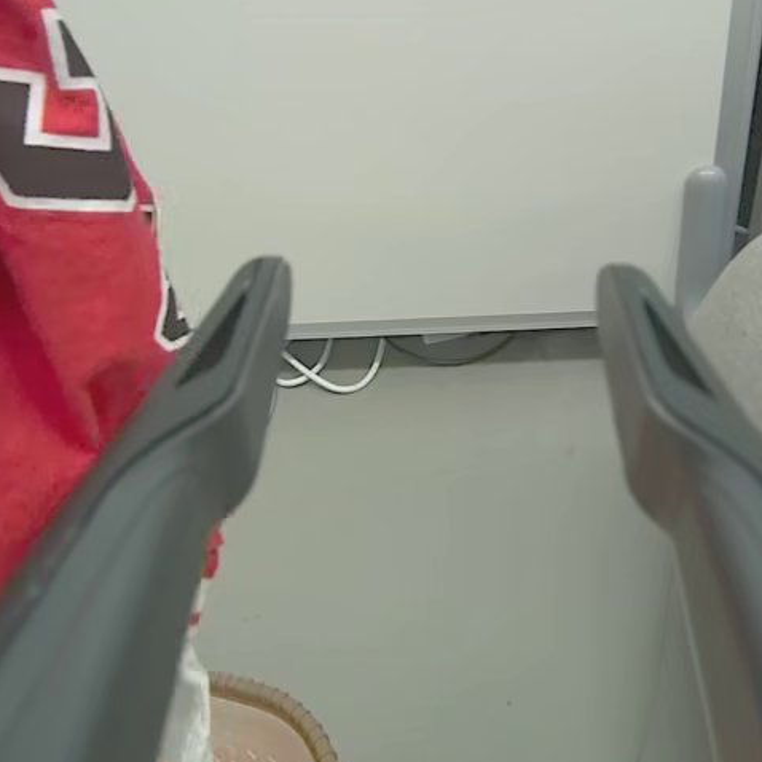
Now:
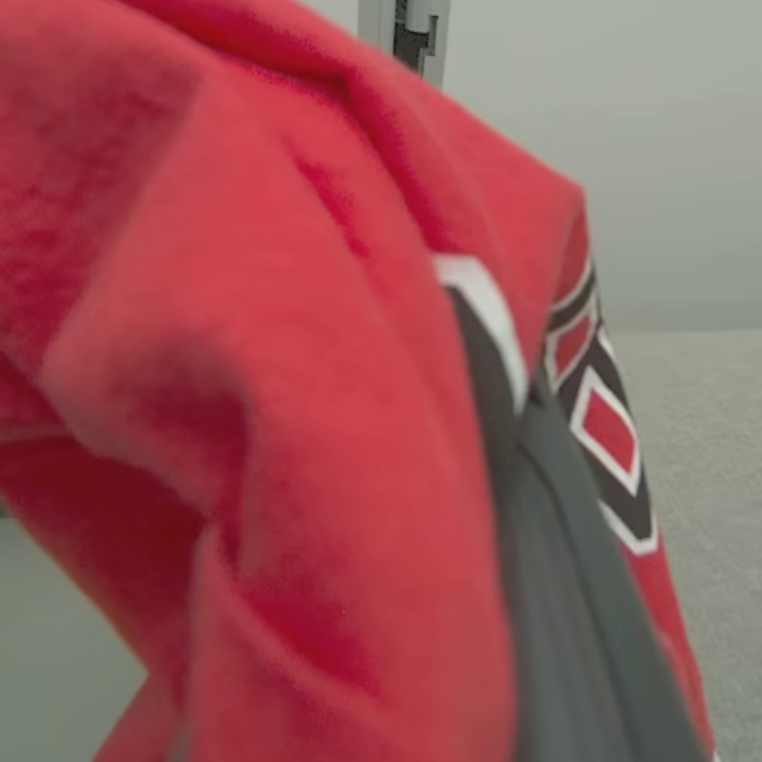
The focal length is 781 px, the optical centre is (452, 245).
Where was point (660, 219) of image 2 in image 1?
out of view
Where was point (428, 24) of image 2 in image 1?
out of view
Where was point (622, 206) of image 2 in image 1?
out of view
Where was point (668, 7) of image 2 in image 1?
out of view
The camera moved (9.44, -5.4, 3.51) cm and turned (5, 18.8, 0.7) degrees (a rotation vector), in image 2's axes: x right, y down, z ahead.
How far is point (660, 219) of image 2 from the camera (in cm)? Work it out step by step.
Same point in image 1: out of view, so can't triangulate
Estimated depth ≈ 80.8 cm
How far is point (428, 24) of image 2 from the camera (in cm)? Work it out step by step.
Same point in image 1: out of view, so can't triangulate
Estimated depth ≈ 65.8 cm
